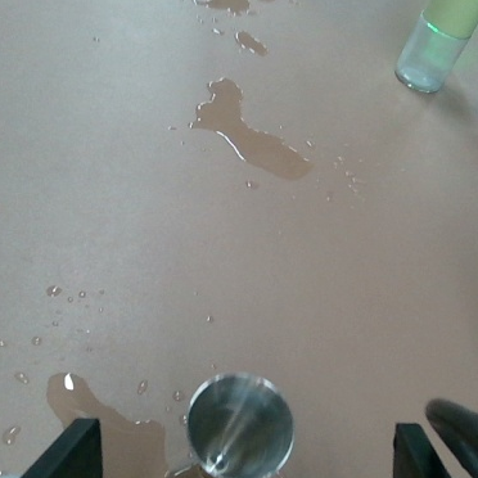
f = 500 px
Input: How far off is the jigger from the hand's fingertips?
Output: 7.0 cm in a straight line.
